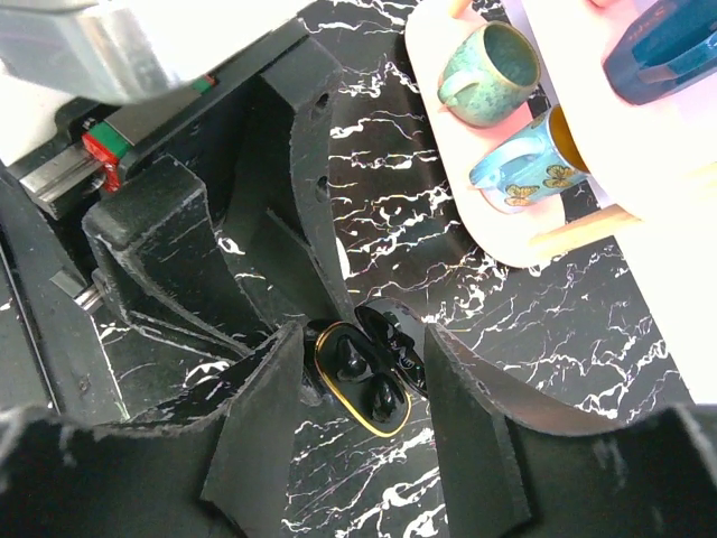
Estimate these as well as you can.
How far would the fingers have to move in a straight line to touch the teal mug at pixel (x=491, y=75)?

Approximately 43.2 cm.

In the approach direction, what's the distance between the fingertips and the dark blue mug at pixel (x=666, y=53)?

Approximately 29.2 cm.

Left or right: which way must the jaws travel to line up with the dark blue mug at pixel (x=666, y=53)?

Right.

